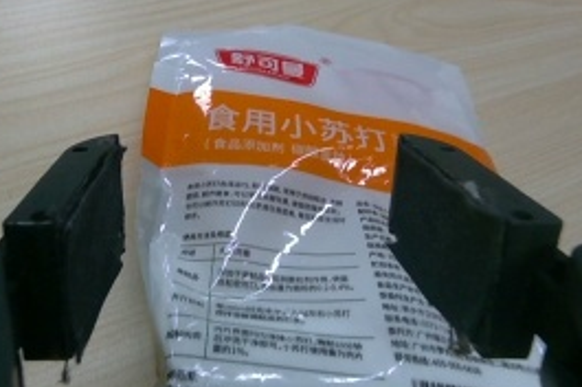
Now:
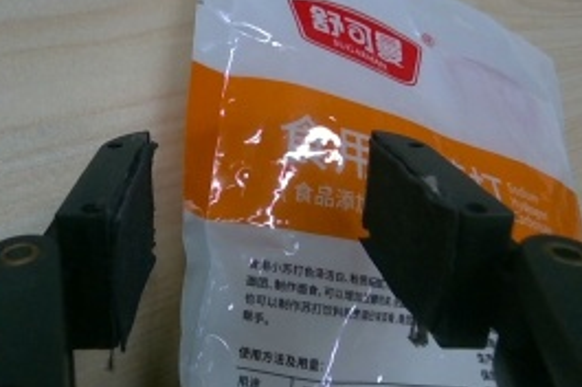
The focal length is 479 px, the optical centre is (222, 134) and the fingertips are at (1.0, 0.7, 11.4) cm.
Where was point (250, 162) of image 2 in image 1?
[189, 135]
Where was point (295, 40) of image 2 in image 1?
[220, 70]
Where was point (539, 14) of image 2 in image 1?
[443, 40]
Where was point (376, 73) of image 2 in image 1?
[281, 82]
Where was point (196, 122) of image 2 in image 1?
[151, 119]
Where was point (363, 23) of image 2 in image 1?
[271, 57]
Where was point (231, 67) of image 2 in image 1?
[175, 88]
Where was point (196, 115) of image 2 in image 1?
[151, 116]
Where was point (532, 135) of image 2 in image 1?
[426, 108]
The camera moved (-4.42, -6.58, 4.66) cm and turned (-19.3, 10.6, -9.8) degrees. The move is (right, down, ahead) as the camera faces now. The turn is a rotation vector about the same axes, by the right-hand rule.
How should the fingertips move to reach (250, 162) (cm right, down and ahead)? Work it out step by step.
Same point in image 1: (189, 135)
Lens distortion: small
Corrected for the turn = (189, 135) rotated by (19.3, -10.6, 9.8) degrees = (108, -50)
Shift in y = -50 − 162 = -212 px
Pixels from centre = -50 − 134 = -184 px
Depth = (focal length × move down − pixels from centre × move ahead) / shift = (479 × (-6.58) − (-184) × 4.66) / (-212) = (-3151.82 − (-857.44)) / (-212) = -2294.38 / (-212) = 10.8 cm
Right of the camera = (x − centre x) × depth / focal length = (250 − 222) × 10.8 / 479 = 0.6 cm
Down from the camera = (y − centre y) × depth / focal length = (162 − 134) × 10.8 / 479 = 0.6 cm
Offset = (right, down, depth) − fingertips = (0.6, 0.6, 10.8) − (1.0, 0.7, 11.4) = (-0.4, -0.1, -0.6) cm
Between the fingers? yes
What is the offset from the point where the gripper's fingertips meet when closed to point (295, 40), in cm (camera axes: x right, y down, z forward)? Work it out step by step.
Same point in image 1: (220, 70)
Lens distortion: small
Corrected for the turn = (220, 70) rotated by (19.3, -10.6, 9.8) degrees = (152, -119)
Shift in y = -119 − 40 = -159 px
Pixels from centre = -119 − 134 = -253 px
Depth = (focal length × move down − pixels from centre × move ahead) / shift = (479 × (-6.58) − (-253) × 4.66) / (-159) = (-3151.82 − (-1178.98)) / (-159) = -1972.84 / (-159) = 12.4 cm
Right of the camera = (x − centre x) × depth / focal length = (295 − 222) × 12.4 / 479 = 1.9 cm
Down from the camera = (y − centre y) × depth / focal length = (40 − 134) × 12.4 / 479 = -2.4 cm
Offset = (right, down, depth) − fingertips = (1.9, -2.4, 12.4) − (1.0, 0.7, 11.4) = (0.9, -3.1, 1.0) cm
Between the fingers? no
